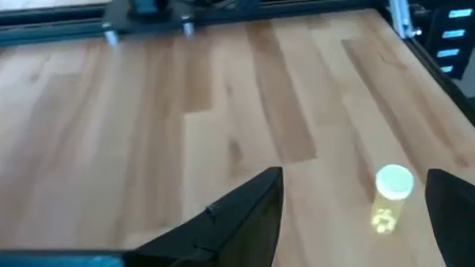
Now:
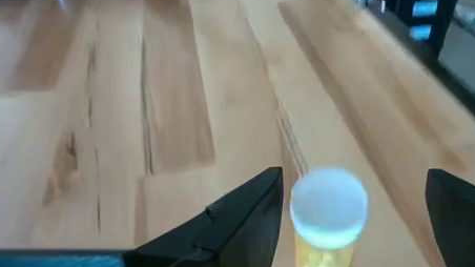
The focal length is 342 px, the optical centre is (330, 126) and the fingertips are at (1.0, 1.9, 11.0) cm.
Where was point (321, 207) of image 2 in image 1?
[392, 182]
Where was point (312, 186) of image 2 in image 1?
[388, 173]
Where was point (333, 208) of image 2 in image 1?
[398, 183]
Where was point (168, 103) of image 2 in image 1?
[282, 118]
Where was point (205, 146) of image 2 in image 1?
[310, 147]
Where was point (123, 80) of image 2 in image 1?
[251, 102]
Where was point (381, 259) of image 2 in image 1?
[416, 215]
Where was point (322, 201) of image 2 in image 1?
[392, 179]
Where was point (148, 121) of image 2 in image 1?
[273, 130]
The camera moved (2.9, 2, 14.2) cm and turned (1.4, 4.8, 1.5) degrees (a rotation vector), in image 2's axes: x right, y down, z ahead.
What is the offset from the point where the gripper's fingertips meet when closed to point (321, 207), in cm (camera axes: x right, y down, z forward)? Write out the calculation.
Match in image 1: (392, 182)
Lens distortion: small
With the camera's turn undone = (392, 182) rotated by (-1.4, -4.8, -1.5) degrees = (365, 189)
Shift in x = 365 - 321 = 44 px
Pixels from centre = 365 - 330 = 35 px
Depth = (focal length * move right - pixels from centre * move ahead) / shift = (342 * 2.9 - 35 * 14.2) / 44 = (991.8 - 497) / 44 = 494.8 / 44 = 11.2 cm
Right of the camera = (x - centre x) * depth / focal length = (321 - 330) * 11.2 / 342 = -0.3 cm
Down from the camera = (y - centre y) * depth / focal length = (207 - 126) * 11.2 / 342 = 2.7 cm
Offset = (right, down, depth) - fingertips = (-0.3, 2.7, 11.2) - (1.0, 1.9, 11.0) = (-1.3, 0.8, 0.2) cm
Between the fingers? yes
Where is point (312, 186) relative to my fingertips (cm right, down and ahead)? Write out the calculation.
Match in image 1: (388, 173)
Lens distortion: small
With the camera's turn undone = (388, 173) rotated by (-1.4, -4.8, -1.5) degrees = (360, 180)
Shift in x = 360 - 312 = 48 px
Pixels from centre = 360 - 330 = 30 px
Depth = (focal length * move right - pixels from centre * move ahead) / shift = (342 * 2.9 - 30 * 14.2) / 48 = (991.8 - 426) / 48 = 565.8 / 48 = 11.8 cm
Right of the camera = (x - centre x) * depth / focal length = (312 - 330) * 11.8 / 342 = -0.6 cm
Down from the camera = (y - centre y) * depth / focal length = (186 - 126) * 11.8 / 342 = 2.1 cm
Offset = (right, down, depth) - fingertips = (-0.6, 2.1, 11.8) - (1.0, 1.9, 11.0) = (-1.6, 0.2, 0.8) cm
Between the fingers? maybe
